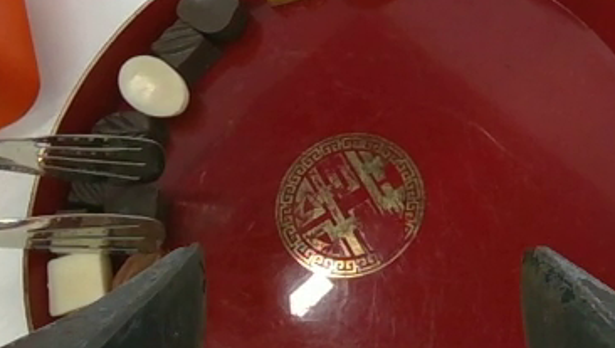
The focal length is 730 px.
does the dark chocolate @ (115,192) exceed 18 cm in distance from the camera yes
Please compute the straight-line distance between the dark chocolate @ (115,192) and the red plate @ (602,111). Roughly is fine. 23 cm
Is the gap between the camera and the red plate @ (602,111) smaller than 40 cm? yes
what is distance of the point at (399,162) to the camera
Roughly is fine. 33 cm
